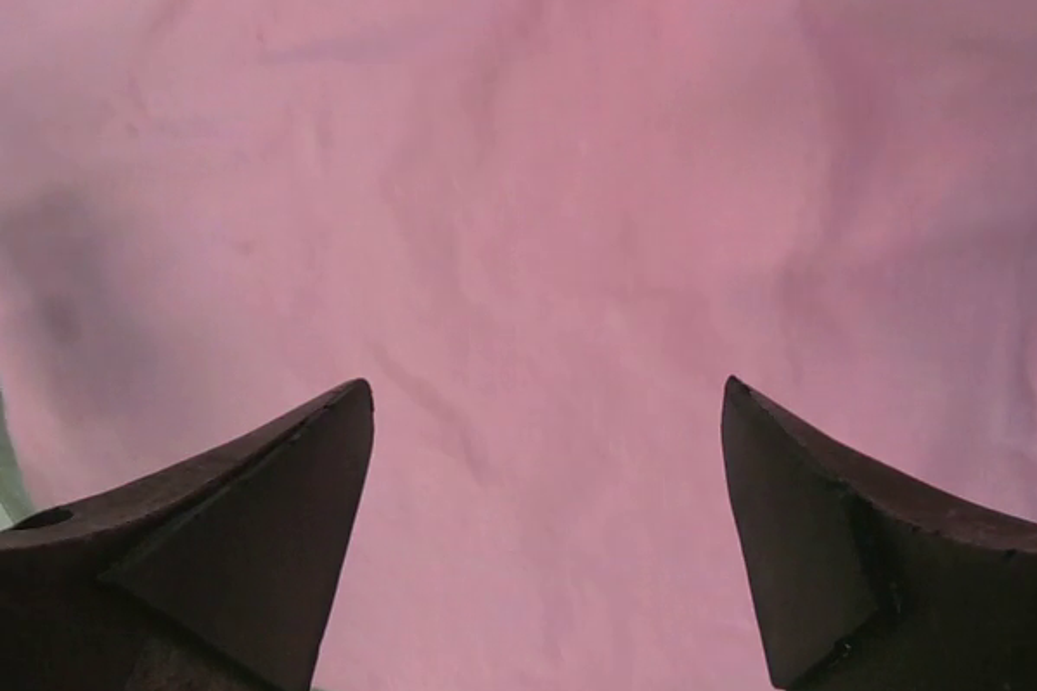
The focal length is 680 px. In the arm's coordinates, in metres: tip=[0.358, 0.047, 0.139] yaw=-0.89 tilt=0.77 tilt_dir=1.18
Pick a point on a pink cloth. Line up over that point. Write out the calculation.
Pink cloth: pixel (544, 167)
Where the gripper would land: (693, 296)
Error right in the image ≈ -0.060 m
Error up in the image ≈ 0.048 m
Image right, in the arm's axes = (cos(yaw), sin(yaw)) = (cos(-0.89), sin(-0.89)) = (0.629, -0.777)
Image up, in the arm's axes = (-sin(yaw), cos(yaw)) = (0.777, 0.629)
Move = error right × image right + error up × image up = -0.060 × (0.629, -0.777) + 0.048 × (0.777, 0.629) = (0.000, 0.077) m
New position = tip + move = (0.358, 0.047) + (0.000, 0.077) = (0.358, 0.124) m
Distance to move = √(0.000² + 0.077²) = 0.077 m
Already lined up (within 0.02 m)? 0.077 ≥ 0.02, so no
